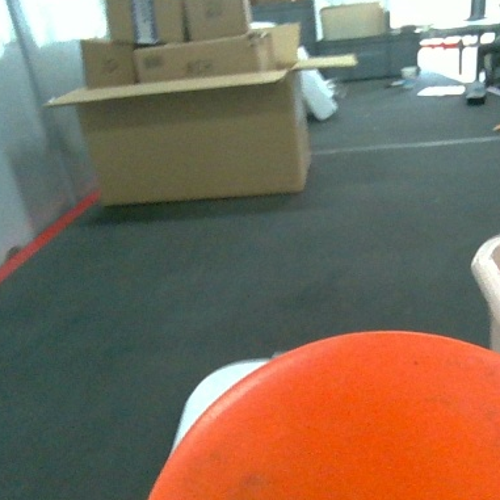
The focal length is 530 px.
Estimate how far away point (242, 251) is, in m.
0.888
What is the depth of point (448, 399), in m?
0.073
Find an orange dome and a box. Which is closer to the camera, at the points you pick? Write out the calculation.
Orange dome: at (387, 474), depth ≈ 6.7 cm
Box: at (218, 12), depth ≈ 105.7 cm
Comparison: 6.7 < 105.7
Closer to the camera: orange dome
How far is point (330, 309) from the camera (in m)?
0.694
